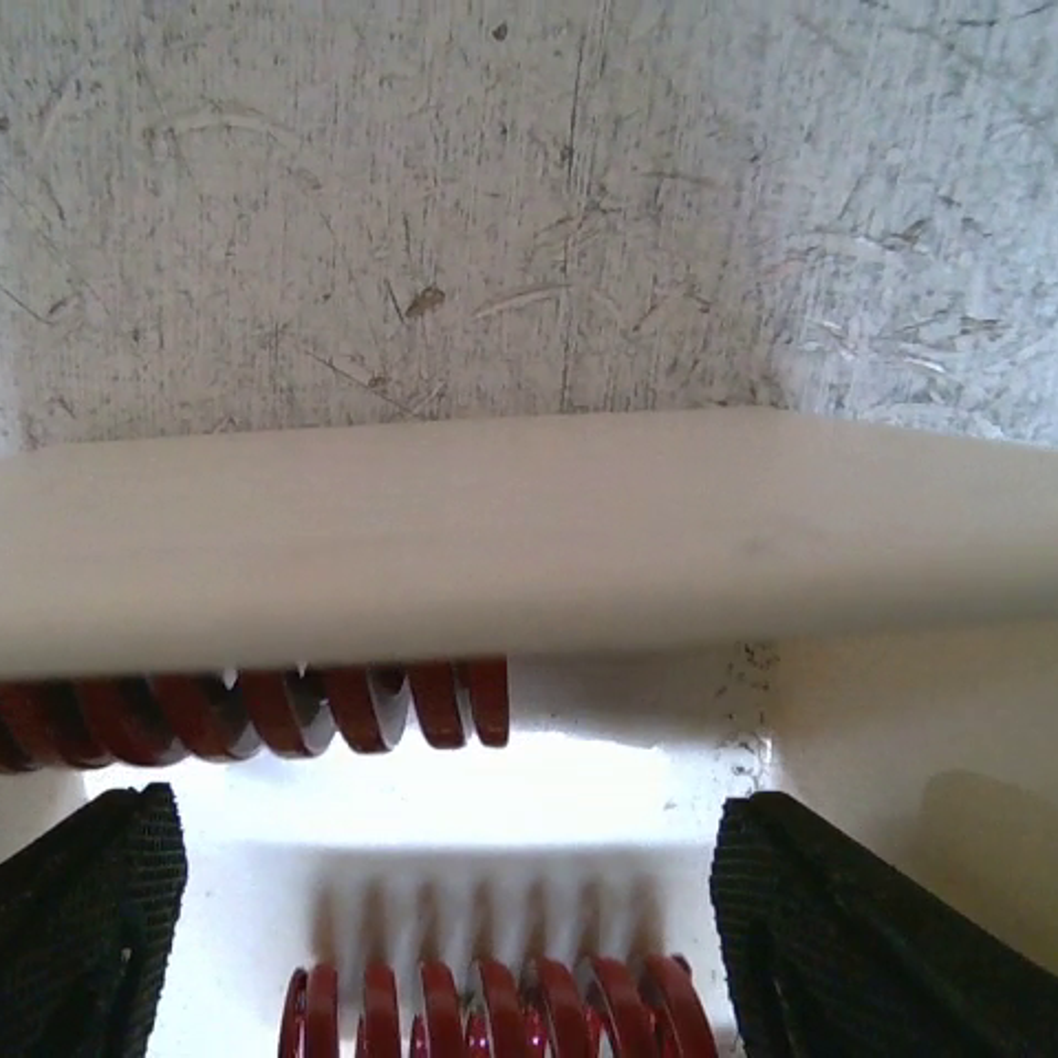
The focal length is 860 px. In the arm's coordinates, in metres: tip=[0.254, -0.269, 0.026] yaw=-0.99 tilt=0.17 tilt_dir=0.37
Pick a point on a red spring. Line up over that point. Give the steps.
Red spring: pixel (490, 1010)
Going straight down, the gripper lands at: (453, 754)
Error right in the picture ≈ 0.004 m
Error up in the picture ≈ -0.025 m
Picture right, in the arm's axes = (cos(yaw), sin(yaw)) = (cos(-0.99), sin(-0.99)) = (0.549, -0.836)
Picture up, in the arm's axes = (-sin(yaw), cos(yaw)) = (0.836, 0.549)
Move = error right × picture right + error up × picture up = 0.004 × (0.549, -0.836) + (-0.025) × (0.836, 0.549) = (-0.019, -0.017) m
Goal = tip + move = (0.254, -0.269) + (-0.019, -0.017) = (0.235, -0.286) m
Distance to move = √((-0.019)² + (-0.017)²) = 0.025 m
Lined up to begin with (within 0.02 m)? 0.025 ≥ 0.02, so no
